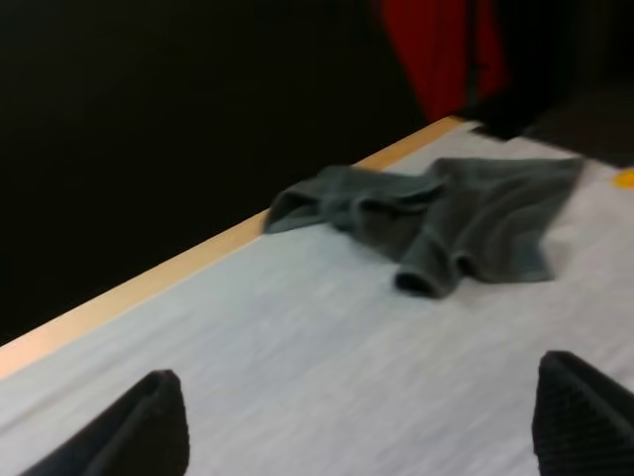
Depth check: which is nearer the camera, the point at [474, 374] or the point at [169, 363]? The point at [474, 374].
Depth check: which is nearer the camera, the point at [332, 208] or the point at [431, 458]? The point at [431, 458].
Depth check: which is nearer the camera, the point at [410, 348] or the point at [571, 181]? The point at [410, 348].
